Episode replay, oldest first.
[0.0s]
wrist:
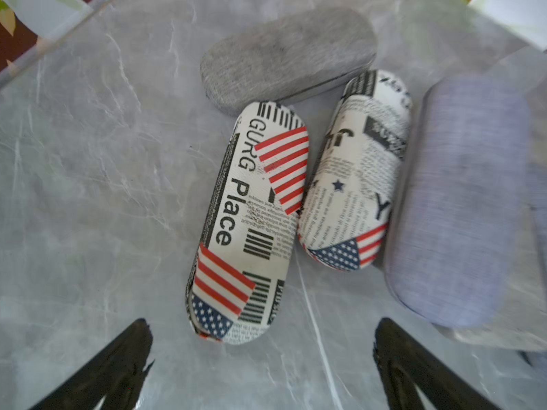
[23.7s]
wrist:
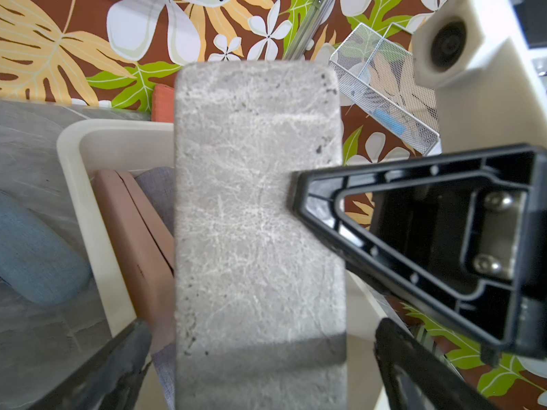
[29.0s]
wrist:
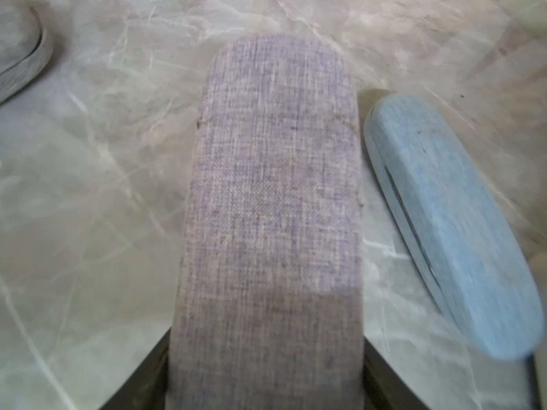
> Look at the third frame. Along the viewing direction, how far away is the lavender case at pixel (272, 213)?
About 2.8 in.
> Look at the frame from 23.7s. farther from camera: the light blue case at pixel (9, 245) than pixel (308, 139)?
yep
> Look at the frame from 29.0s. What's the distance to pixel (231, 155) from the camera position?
Maybe 3.0 in.
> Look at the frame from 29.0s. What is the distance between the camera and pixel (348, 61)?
Its depth is about 7.8 in.
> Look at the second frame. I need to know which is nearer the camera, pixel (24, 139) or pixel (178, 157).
Pixel (178, 157), it seems.
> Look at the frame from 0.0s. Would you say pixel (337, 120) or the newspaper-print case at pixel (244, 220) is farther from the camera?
Pixel (337, 120) sits farther back.
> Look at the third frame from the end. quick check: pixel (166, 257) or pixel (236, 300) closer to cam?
Pixel (236, 300) is nearer the lens.
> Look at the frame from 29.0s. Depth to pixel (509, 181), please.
7.4 in.
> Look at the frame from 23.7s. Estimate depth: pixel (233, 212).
That's 3.0 in.
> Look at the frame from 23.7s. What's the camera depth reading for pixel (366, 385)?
Estimated at 8.4 in.
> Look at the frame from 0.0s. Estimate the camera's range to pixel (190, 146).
7.4 in from the camera.
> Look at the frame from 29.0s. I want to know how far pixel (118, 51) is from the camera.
About 7.0 in.
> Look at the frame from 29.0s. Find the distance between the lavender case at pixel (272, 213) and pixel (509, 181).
It comes to 8.6 in.
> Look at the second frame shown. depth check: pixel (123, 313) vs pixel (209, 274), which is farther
My answer is pixel (123, 313).
